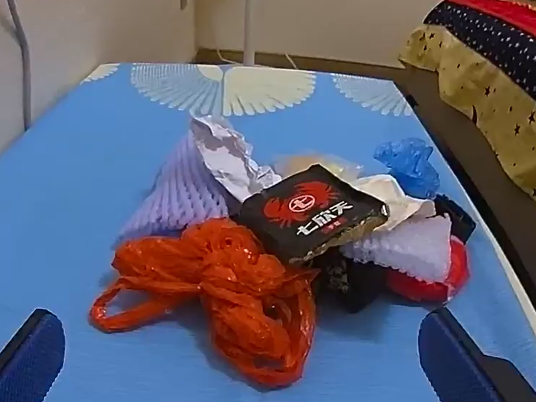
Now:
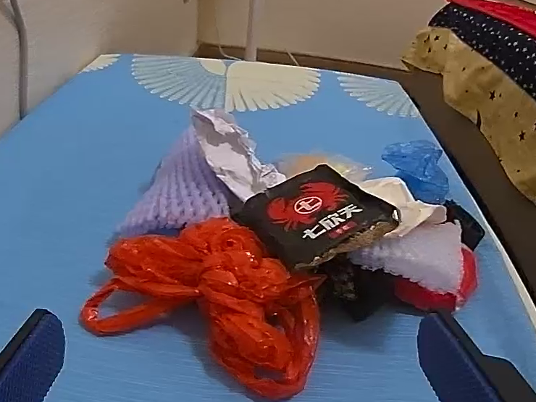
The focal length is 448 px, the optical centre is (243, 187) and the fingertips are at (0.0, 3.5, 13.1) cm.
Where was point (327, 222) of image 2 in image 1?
[319, 218]
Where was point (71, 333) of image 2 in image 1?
[77, 332]
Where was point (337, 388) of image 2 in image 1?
[332, 375]
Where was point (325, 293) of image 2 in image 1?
[320, 286]
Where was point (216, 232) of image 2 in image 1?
[215, 231]
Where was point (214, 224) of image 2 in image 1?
[214, 224]
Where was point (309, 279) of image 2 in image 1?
[304, 272]
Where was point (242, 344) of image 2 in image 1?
[242, 335]
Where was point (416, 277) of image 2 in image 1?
[405, 268]
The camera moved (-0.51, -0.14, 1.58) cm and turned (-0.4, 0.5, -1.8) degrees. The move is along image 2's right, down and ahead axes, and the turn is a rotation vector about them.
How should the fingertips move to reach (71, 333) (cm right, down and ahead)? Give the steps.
Same point in image 1: (77, 332)
Lens distortion: too large to triangulate
Estimated depth ≈ 23.1 cm
Right of the camera ≈ -9.8 cm
Down from the camera ≈ 8.3 cm
From the fingertips = (right, down, depth) - fingertips = (-9.8, 8.3, 23.1) - (0.0, 3.5, 13.1) = (-9.8, 4.8, 10.0) cm
Would closing now pinch that exact spot? no
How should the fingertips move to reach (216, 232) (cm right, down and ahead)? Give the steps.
Same point in image 1: (215, 231)
Lens distortion: small
Corrected for the turn = (215, 231) rotated by (0.4, -0.5, 1.8) degrees = (210, 227)
Disparity in x = 210 - 216 = -6 px, too small to triangulate
Estimated depth ≈ 25.9 cm
Right of the camera = (x - centre x) × depth / focal length = (216 - 243) × 25.9 / 448 = -1.6 cm
Down from the camera = (y - centre y) × depth / focal length = (232 - 187) × 25.9 / 448 = 2.6 cm
From the fingertips = (right, down, depth) - fingertips = (-1.6, 2.6, 25.9) - (0.0, 3.5, 13.1) = (-1.6, -0.9, 12.8) cm
Would closing now pinch that exact spot? no
